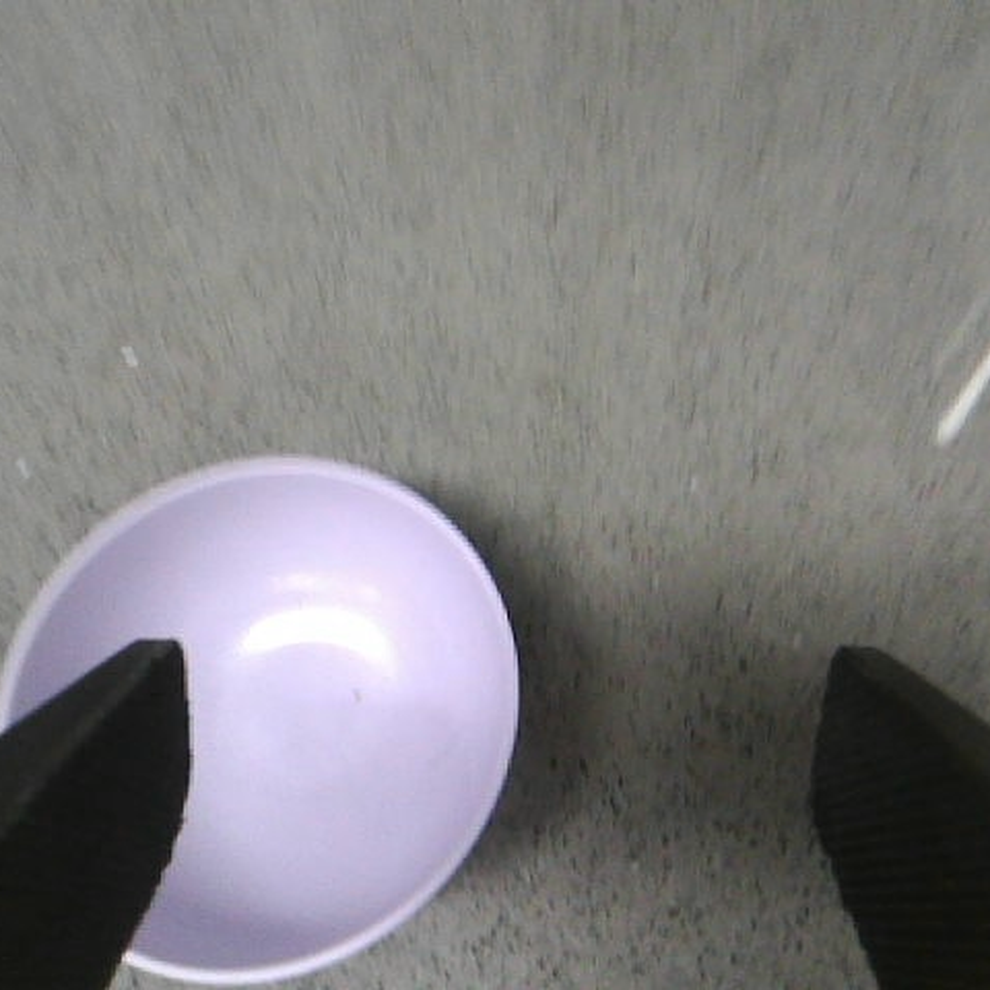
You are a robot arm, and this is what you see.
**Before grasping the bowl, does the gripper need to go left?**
Yes

